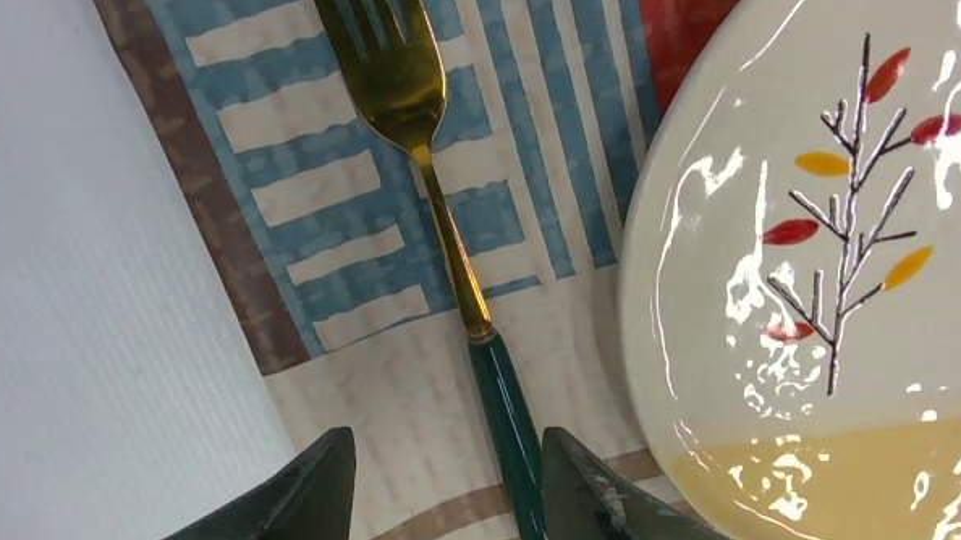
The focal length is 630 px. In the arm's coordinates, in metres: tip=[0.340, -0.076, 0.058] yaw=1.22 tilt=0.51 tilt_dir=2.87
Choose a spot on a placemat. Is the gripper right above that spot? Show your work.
Placemat: pixel (565, 62)
Going straight down, the gripper lands at: (451, 375)
Gap right in the image ≈ 0.028 m
Gap up in the image ≈ 0.084 m
Image right, in the arm's axes = (cos(yaw), sin(yaw)) = (cos(1.22), sin(1.22)) = (0.344, 0.939)
Image up, in the arm's axes = (-sin(yaw), cos(yaw)) = (-0.939, 0.344)
Move = gap right × image right + gap up × image up = 0.028 × (0.344, 0.939) + 0.084 × (-0.939, 0.344) = (-0.069, 0.055) m
Target = tip + move = (0.340, -0.076) + (-0.069, 0.055) = (0.271, -0.021) m
Distance to move = √((-0.069)² + 0.055²) = 0.088 m
Lined up (within 0.02 m)? 0.088 ≥ 0.02, so no
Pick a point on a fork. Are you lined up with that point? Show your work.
Fork: pixel (382, 37)
Going straight down, the gripper lands at: (451, 375)
Gap right in the image ≈ -0.016 m
Gap up in the image ≈ 0.089 m
Image right, in the arm's axes = (cos(yaw), sin(yaw)) = (cos(1.22), sin(1.22)) = (0.344, 0.939)
Image up, in the arm's axes = (-sin(yaw), cos(yaw)) = (-0.939, 0.344)
Move = gap right × image right + gap up × image up = -0.016 × (0.344, 0.939) + 0.089 × (-0.939, 0.344) = (-0.089, 0.016) m
Target = tip + move = (0.340, -0.076) + (-0.089, 0.016) = (0.251, -0.060) m
Distance to move = √((-0.089)² + 0.016²) = 0.090 m
Lined up (within 0.02 m)? 0.090 ≥ 0.02, so no
